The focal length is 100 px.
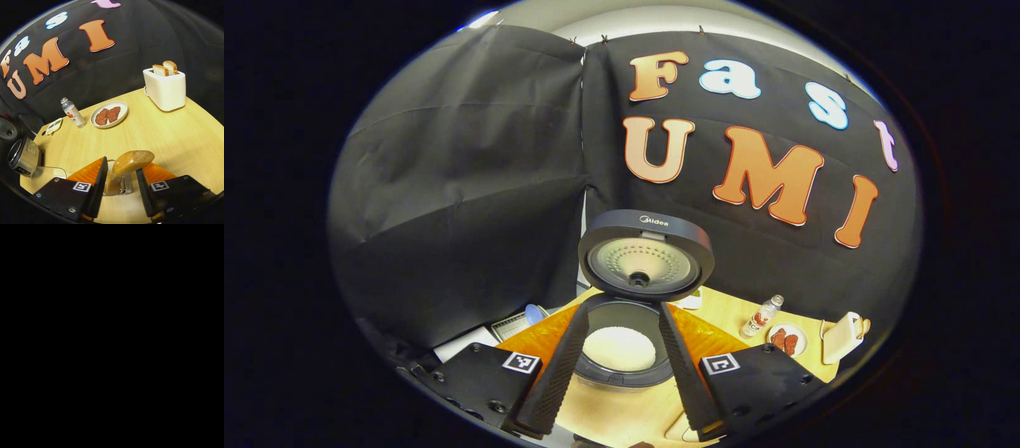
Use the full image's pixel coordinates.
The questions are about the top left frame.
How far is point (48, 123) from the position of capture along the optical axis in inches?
35.07

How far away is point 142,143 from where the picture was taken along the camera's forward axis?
300mm

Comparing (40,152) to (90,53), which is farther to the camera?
(90,53)

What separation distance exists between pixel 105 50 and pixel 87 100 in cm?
42.5

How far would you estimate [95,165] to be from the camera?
114 mm

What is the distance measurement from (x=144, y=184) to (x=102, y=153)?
0.921 feet

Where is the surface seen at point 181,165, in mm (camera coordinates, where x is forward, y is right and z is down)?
(175, 177, 160)

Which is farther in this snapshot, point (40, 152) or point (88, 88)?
point (88, 88)

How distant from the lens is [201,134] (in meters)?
0.211

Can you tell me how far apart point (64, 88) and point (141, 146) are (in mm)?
671

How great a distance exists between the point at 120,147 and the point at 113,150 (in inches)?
1.19

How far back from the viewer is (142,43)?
0.468 meters

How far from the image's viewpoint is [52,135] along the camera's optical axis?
599 millimetres

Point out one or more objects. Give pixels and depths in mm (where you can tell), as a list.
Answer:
- wooden spoon [132, 162]: 98 mm
- wire chopstick holder [123, 186]
- rice cooker [22, 155]

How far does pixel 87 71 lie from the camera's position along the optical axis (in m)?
0.599

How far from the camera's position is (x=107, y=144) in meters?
0.360

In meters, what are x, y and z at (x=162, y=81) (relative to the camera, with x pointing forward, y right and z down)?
(0.290, 0.167, -0.118)

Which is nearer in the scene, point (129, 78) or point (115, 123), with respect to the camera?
point (115, 123)
